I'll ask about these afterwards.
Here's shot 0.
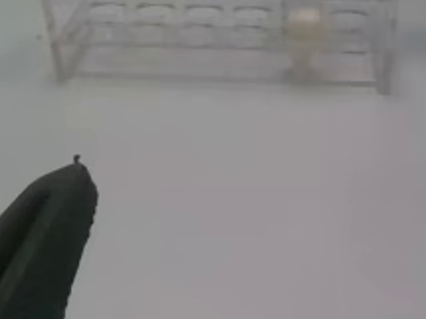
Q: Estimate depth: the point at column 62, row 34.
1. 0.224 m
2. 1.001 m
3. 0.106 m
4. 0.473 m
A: 4
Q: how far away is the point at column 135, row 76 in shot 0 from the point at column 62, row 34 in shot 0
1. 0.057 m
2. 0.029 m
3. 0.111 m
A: 1
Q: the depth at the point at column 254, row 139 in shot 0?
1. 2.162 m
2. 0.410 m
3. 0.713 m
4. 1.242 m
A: 2
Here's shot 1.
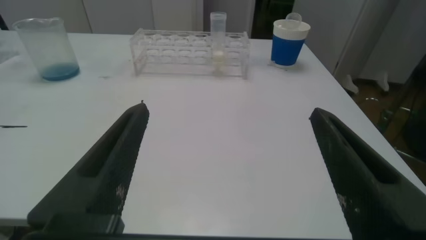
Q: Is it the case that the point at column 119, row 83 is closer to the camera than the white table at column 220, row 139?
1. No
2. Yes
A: 1
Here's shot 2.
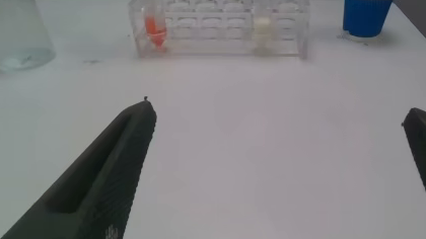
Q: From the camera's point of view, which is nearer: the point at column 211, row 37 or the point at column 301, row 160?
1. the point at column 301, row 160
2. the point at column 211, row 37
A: 1
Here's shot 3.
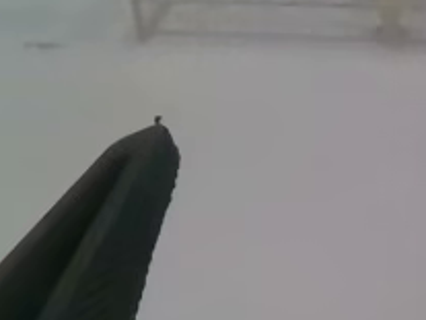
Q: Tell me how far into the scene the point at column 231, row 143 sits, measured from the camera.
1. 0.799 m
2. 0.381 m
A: 2
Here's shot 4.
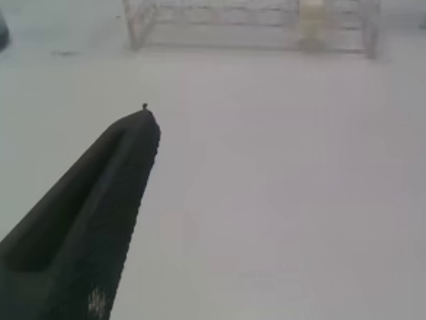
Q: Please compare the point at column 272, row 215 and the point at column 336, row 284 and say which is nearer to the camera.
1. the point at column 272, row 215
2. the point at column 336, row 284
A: 2
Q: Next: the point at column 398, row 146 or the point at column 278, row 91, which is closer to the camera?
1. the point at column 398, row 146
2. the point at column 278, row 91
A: 1
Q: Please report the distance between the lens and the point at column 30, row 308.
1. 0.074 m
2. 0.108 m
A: 1
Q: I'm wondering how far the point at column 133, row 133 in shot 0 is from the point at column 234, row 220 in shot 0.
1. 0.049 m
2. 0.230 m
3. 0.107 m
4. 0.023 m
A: 3
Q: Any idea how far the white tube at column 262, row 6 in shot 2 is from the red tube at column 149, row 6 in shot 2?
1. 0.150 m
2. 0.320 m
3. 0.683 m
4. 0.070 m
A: 1
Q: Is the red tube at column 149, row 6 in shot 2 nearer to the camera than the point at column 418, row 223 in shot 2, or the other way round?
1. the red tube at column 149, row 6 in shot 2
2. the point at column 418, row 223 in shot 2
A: 2
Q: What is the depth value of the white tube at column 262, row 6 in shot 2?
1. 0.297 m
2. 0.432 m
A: 2
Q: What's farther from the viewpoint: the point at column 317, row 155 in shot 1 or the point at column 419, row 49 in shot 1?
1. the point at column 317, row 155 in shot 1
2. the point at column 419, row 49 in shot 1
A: 2
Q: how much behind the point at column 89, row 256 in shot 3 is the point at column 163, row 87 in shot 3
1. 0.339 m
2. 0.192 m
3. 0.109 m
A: 1
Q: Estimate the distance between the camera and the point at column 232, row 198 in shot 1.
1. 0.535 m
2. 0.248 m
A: 2
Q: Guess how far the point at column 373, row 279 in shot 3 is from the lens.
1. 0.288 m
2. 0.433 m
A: 1
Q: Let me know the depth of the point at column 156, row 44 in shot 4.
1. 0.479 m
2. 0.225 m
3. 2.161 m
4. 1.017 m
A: 1
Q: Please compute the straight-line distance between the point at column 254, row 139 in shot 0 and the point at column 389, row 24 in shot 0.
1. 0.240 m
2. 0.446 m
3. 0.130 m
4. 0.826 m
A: 3
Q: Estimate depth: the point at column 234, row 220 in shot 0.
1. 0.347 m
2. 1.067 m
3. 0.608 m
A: 1
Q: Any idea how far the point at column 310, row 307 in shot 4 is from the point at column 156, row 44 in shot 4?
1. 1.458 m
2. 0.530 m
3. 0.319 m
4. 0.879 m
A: 3
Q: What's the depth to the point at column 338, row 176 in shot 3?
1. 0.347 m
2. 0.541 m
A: 1
